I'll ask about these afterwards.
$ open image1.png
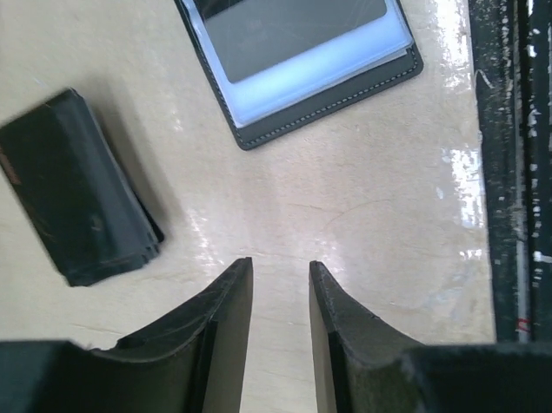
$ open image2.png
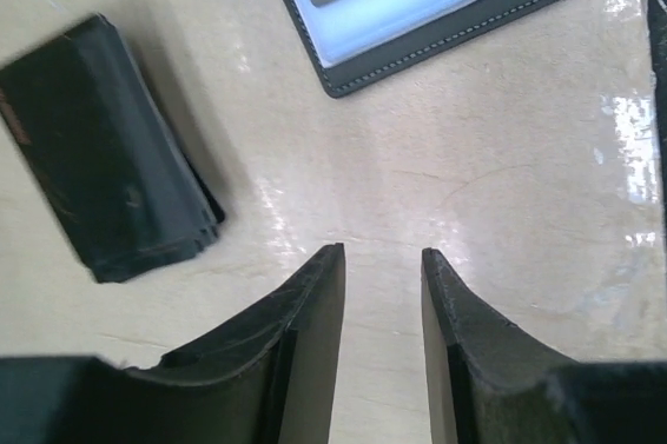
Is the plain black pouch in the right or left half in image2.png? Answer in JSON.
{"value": "left"}
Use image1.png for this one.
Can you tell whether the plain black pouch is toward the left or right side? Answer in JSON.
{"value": "left"}
